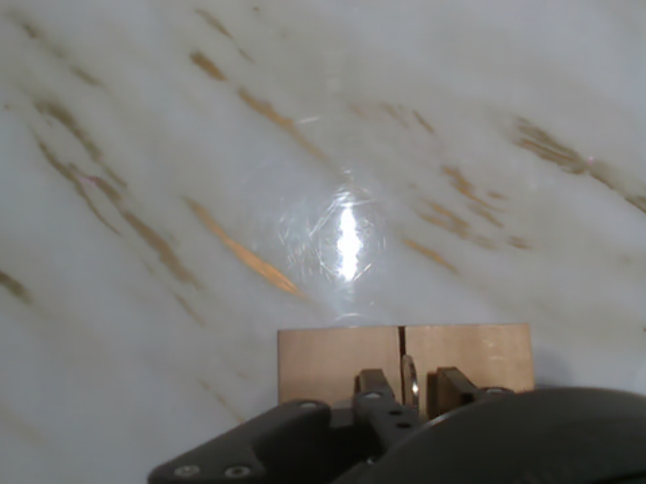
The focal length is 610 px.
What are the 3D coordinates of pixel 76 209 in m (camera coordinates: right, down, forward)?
(-0.115, -0.015, 0.281)

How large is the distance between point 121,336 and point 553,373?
19.5 cm

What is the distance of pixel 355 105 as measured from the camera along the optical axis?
0.959ft

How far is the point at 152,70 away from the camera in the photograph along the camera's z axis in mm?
292

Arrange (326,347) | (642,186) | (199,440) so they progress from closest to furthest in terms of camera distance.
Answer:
(326,347) < (199,440) < (642,186)

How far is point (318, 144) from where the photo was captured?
11.38 inches

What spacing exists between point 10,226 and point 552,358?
0.255 meters

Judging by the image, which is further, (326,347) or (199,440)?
(199,440)

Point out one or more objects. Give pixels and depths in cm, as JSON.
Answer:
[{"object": "thin coin", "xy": [408, 379], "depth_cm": 22.5}]

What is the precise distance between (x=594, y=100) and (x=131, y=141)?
221 mm

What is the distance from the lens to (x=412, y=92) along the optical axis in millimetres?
294

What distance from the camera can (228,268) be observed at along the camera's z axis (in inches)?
10.99

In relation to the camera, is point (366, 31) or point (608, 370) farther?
point (366, 31)

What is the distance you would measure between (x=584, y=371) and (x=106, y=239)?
0.225 m

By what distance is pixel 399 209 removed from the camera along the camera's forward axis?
11.25 inches

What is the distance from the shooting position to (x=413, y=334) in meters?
0.229

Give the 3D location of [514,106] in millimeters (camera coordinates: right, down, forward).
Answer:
(92, -65, 294)

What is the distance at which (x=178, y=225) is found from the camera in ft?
0.923
